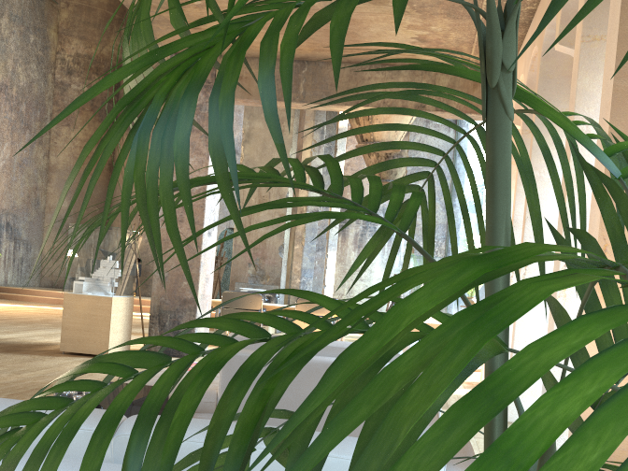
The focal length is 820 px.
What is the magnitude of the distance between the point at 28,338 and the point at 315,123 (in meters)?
7.57

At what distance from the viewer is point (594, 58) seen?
17.4 ft

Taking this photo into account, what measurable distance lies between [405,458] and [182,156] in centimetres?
39

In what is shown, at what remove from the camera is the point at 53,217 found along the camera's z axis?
0.70m

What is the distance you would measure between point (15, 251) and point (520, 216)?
1856cm

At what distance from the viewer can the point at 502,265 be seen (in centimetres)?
38

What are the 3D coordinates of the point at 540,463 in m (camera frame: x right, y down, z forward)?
(0.21, 0.21, 0.73)

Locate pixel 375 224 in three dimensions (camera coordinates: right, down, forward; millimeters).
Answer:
(1767, -292, 23745)

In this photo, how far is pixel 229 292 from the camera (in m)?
12.5

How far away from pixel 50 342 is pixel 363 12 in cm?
600

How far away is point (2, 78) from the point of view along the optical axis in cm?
2243

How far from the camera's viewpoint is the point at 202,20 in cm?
73

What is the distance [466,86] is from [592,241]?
974cm

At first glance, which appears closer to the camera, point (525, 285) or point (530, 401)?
point (525, 285)

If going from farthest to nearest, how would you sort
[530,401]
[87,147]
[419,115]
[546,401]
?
1. [530,401]
2. [419,115]
3. [87,147]
4. [546,401]

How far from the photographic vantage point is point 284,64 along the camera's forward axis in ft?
2.02

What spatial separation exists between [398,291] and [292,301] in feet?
53.2

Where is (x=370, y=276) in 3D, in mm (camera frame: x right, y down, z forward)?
(1635, 1183, 23664)

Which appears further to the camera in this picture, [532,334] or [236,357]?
[532,334]

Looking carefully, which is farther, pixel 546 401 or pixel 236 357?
pixel 236 357

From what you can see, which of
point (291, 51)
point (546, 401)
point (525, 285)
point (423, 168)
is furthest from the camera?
point (423, 168)

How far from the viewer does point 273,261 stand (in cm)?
1745

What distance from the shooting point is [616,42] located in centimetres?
425
